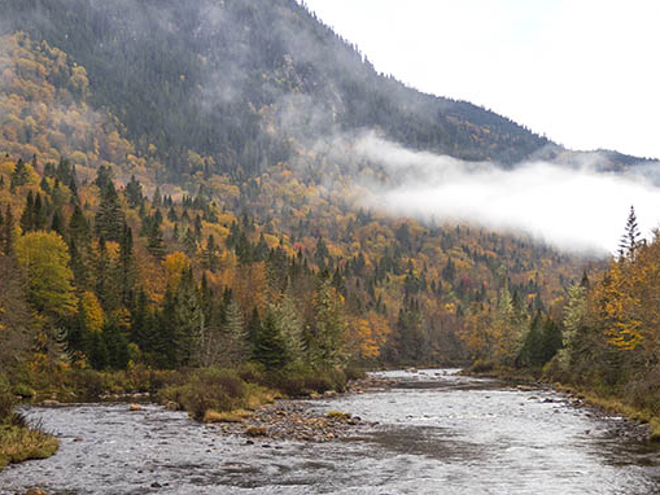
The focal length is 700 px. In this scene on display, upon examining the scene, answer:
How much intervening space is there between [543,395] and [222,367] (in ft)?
108

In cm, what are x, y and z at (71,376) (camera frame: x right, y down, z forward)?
(-2469, 1264, 6719)

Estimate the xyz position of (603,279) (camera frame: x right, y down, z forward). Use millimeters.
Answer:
(30431, 3690, 75828)

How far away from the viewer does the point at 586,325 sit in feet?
223

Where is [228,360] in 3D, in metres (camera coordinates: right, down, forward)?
(-10.73, 12.34, 73.94)

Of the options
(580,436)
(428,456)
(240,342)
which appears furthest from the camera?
(240,342)

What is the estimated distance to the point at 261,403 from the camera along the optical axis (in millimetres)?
57410

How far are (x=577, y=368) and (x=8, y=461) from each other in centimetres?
6416

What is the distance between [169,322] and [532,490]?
62621 mm

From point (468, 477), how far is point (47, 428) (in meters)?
25.2

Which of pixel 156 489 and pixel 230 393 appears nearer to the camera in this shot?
pixel 156 489

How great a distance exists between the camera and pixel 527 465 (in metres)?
28.1

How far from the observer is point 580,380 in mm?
75534

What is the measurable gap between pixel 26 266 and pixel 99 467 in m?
56.9

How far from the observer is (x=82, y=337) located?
76.4 metres

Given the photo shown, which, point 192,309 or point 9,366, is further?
point 192,309

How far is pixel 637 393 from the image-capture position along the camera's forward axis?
4806 centimetres

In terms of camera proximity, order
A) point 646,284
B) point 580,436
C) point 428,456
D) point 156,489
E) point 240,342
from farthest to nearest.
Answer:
1. point 240,342
2. point 646,284
3. point 580,436
4. point 428,456
5. point 156,489

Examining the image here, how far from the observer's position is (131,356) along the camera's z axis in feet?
255

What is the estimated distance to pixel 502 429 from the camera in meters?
41.0

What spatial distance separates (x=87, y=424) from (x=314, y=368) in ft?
126

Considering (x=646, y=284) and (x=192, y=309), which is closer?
(x=646, y=284)

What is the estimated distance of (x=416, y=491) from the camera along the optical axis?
76.1 feet
